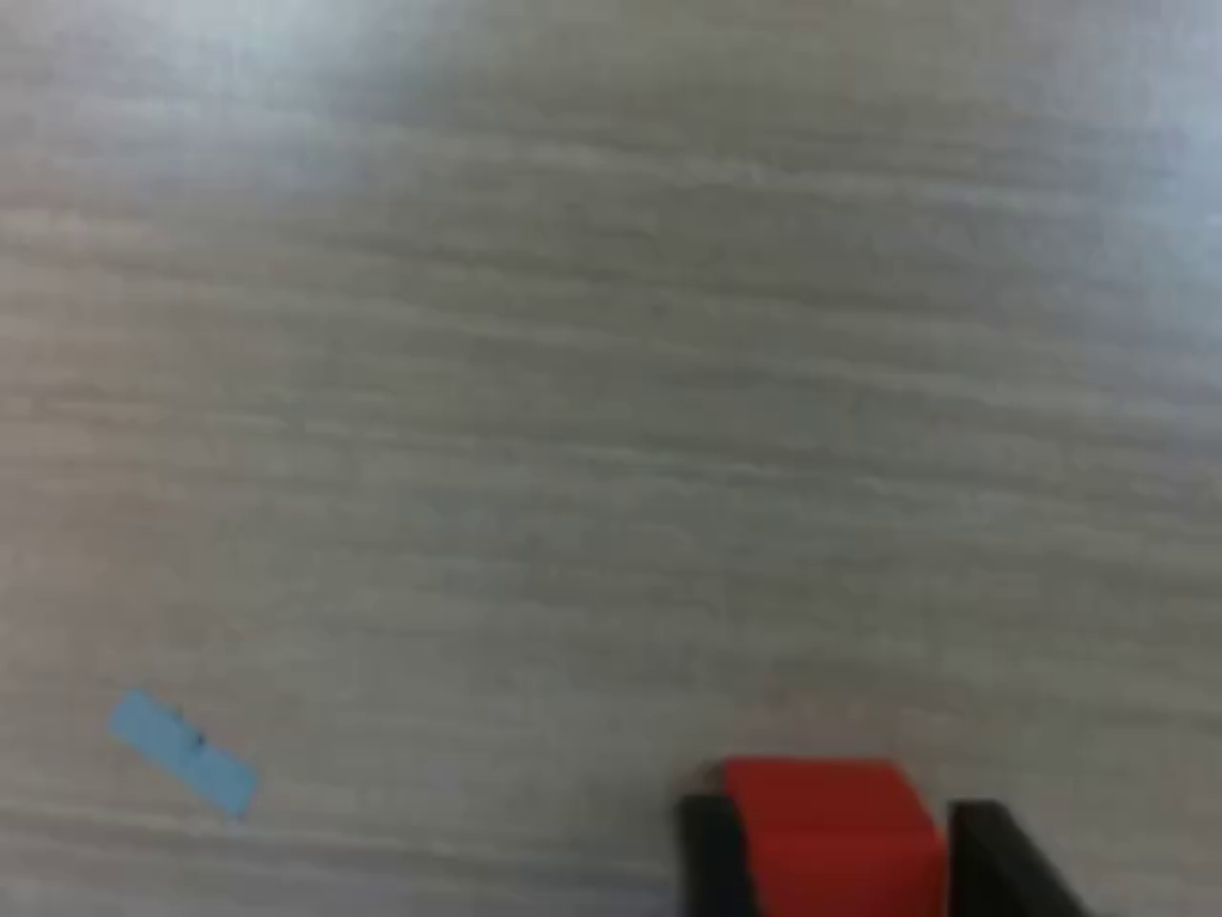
At full length, the blue tape scrap at [182, 751] measures close to 2.4cm.
